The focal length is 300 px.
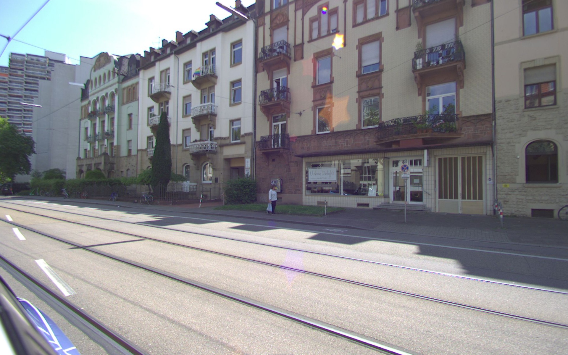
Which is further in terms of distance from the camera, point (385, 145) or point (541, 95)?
point (385, 145)

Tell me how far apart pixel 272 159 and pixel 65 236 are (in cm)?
1653

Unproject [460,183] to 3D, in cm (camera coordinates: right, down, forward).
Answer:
(976, 35, 1589)

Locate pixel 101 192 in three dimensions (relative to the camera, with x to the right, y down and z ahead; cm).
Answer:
(-1952, 169, 3226)

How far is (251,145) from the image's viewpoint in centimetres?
2491

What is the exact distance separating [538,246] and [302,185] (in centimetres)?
1444

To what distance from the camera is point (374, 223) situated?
12832mm

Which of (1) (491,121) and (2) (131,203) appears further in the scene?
(2) (131,203)

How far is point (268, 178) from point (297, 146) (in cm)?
366

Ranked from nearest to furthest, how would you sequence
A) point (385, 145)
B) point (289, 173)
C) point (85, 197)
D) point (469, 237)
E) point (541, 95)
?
point (469, 237), point (541, 95), point (385, 145), point (289, 173), point (85, 197)

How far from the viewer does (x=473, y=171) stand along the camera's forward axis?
15.6 m

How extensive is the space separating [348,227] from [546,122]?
10655mm

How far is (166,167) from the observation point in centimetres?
2416

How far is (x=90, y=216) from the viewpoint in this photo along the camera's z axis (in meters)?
14.7

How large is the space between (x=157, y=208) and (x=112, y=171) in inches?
884

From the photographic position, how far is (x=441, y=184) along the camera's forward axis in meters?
16.5

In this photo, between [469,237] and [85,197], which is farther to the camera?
[85,197]

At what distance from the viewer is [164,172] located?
78.7ft

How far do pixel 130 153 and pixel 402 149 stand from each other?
3472cm

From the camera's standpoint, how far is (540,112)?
45.5 feet

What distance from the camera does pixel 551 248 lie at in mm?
8410

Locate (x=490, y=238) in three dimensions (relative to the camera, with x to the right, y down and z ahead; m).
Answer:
(6.94, 1.99, 9.70)

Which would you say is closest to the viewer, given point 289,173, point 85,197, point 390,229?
point 390,229
